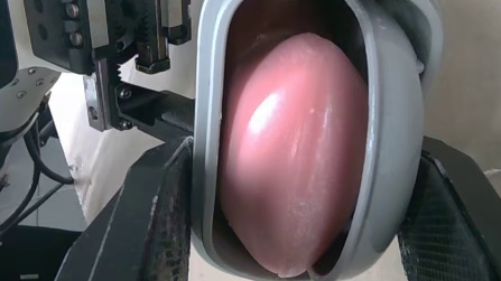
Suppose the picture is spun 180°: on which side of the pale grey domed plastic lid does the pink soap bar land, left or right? right
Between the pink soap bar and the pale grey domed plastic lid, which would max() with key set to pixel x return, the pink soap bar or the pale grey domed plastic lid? the pale grey domed plastic lid
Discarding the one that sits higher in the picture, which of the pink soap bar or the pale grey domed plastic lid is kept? the pink soap bar
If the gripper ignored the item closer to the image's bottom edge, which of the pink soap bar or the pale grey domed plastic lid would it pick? the pale grey domed plastic lid
